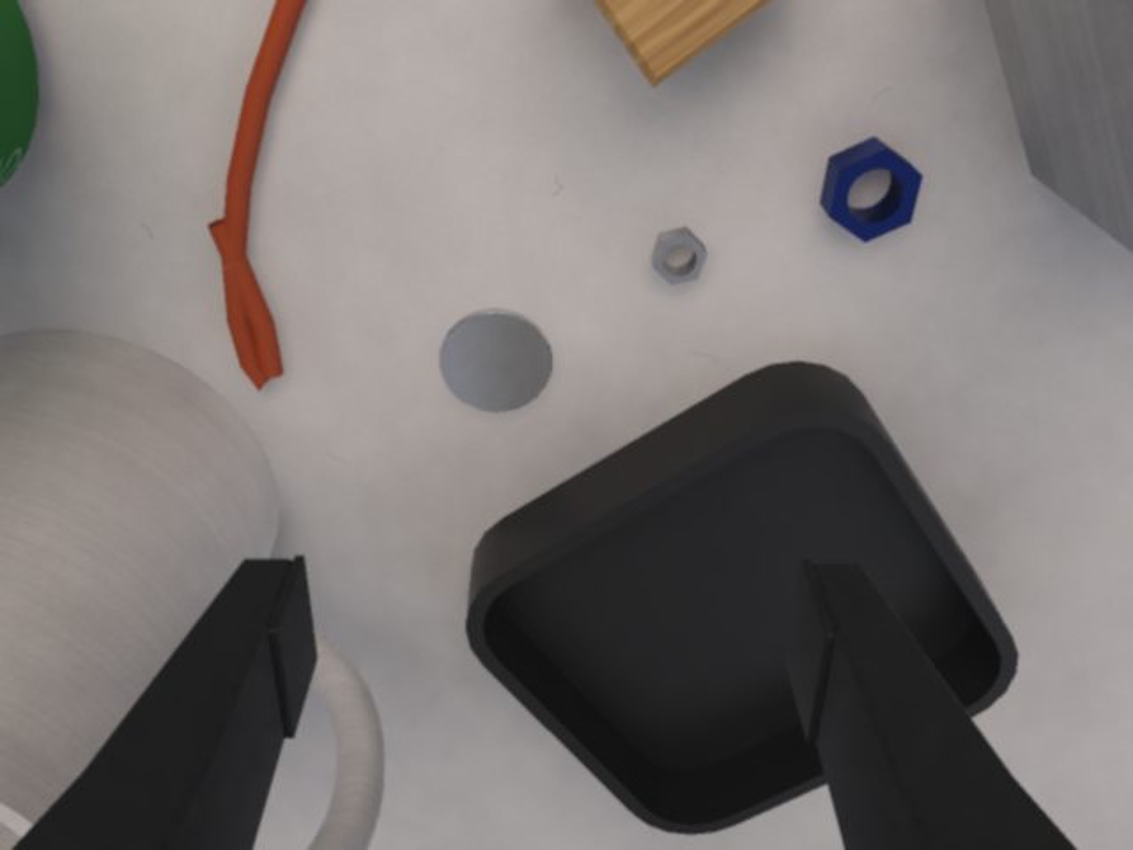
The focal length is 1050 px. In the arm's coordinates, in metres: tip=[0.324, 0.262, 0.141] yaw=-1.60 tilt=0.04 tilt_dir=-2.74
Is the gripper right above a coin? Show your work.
Coin: at (496, 360)
Spot straight below the gripper: (549, 317)
Gap right in the image: about -0.011 m
Gap up in the image: about -0.009 m
Image right, in the arm's axes = (cos(yaw), sin(yaw)) = (cos(-1.60), sin(-1.60)) = (-0.029, -1.000)
Image up, in the arm's axes = (-sin(yaw), cos(yaw)) = (1.000, -0.029)
Move = gap right * image right + gap up * image up = -0.011 * (-0.029, -1.000) + (-0.009) * (1.000, -0.029) = (-0.009, 0.011) m
Goal = tip + move = (0.324, 0.262) + (-0.009, 0.011) = (0.315, 0.273) m
Distance to move = sqrt((-0.009)^2 + 0.011^2) = 0.014 m
Lined up (within 0.02 m)? 0.014 < 0.02, so yes
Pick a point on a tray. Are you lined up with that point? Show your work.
Tray: at (714, 594)
Spot straight below the gripper: (549, 317)
Gap right in the image: about 0.041 m
Gap up in the image: about -0.072 m
Image right, in the arm's axes = (cos(yaw), sin(yaw)) = (cos(-1.60), sin(-1.60)) = (-0.029, -1.000)
Image up, in the arm's axes = (-sin(yaw), cos(yaw)) = (1.000, -0.029)
Move = gap right * image right + gap up * image up = 0.041 * (-0.029, -1.000) + (-0.072) * (1.000, -0.029) = (-0.073, -0.039) m
Goal = tip + move = (0.324, 0.262) + (-0.073, -0.039) = (0.251, 0.223) m
Distance to move = sqrt((-0.073)^2 + (-0.039)^2) = 0.083 m
Lined up (within 0.02 m)? 0.083 >= 0.02, so no
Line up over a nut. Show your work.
Nut: at (678, 271)
Spot straight below the gripper: (549, 317)
Gap right in the image: about 0.027 m
Gap up in the image: about 0.012 m
Image right, in the arm's axes = (cos(yaw), sin(yaw)) = (cos(-1.60), sin(-1.60)) = (-0.029, -1.000)
Image up, in the arm's axes = (-sin(yaw), cos(yaw)) = (1.000, -0.029)
Move = gap right * image right + gap up * image up = 0.027 * (-0.029, -1.000) + 0.012 * (1.000, -0.029) = (0.011, -0.027) m
Goal = tip + move = (0.324, 0.262) + (0.011, -0.027) = (0.335, 0.235) m
Distance to move = sqrt(0.011^2 + (-0.027)^2) = 0.029 m
Lined up before the move (within 0.02 m)? 0.029 >= 0.02, so no
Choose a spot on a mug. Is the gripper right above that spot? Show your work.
Mug: at (131, 562)
Spot straight below the gripper: (549, 317)
Gap right in the image: about -0.070 m
Gap up in the image: about -0.019 m
Image right, in the arm's axes = (cos(yaw), sin(yaw)) = (cos(-1.60), sin(-1.60)) = (-0.029, -1.000)
Image up, in the arm's axes = (-sin(yaw), cos(yaw)) = (1.000, -0.029)
Move = gap right * image right + gap up * image up = -0.070 * (-0.029, -1.000) + (-0.019) * (1.000, -0.029) = (-0.017, 0.071) m
Goal = tip + move = (0.324, 0.262) + (-0.017, 0.071) = (0.307, 0.333) m
Distance to move = sqrt((-0.017)^2 + 0.071^2) = 0.073 m
Lined up (within 0.02 m)? 0.073 >= 0.02, so no
